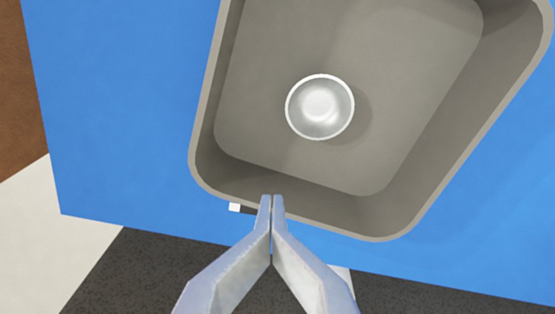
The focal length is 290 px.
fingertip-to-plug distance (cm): 30.0
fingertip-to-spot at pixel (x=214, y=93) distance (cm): 20.3
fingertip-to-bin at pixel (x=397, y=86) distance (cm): 28.0
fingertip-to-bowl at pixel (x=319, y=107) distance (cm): 24.7
